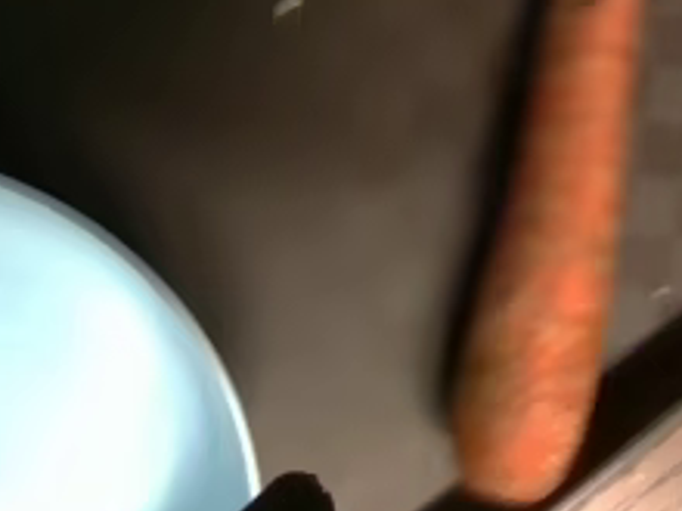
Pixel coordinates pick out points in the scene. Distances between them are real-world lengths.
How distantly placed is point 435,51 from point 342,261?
48 mm

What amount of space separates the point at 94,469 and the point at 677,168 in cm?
13.4

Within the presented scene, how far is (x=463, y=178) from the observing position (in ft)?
0.692

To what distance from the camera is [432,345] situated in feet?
0.706

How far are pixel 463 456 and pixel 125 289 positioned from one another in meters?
0.072

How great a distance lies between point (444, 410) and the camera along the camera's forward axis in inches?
8.54

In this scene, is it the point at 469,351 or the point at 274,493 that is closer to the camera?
the point at 274,493

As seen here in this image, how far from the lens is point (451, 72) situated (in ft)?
0.682

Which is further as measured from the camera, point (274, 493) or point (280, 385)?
point (280, 385)

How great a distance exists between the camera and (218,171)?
0.683 feet

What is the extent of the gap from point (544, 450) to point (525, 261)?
0.118 feet

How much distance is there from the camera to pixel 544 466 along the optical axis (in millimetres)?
192

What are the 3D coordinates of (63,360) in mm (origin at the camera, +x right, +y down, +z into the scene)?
(-51, 19, 203)

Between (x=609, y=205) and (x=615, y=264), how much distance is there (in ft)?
0.088

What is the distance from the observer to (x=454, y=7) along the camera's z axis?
206 millimetres

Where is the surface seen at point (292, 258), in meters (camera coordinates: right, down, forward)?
(-0.009, 0.000, 0.211)

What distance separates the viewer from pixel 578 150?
7.52 inches

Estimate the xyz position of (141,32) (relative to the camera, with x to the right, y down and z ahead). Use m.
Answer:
(-0.039, -0.044, 0.204)

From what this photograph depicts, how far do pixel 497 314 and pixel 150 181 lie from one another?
74 millimetres

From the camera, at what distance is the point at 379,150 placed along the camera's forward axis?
0.209 meters
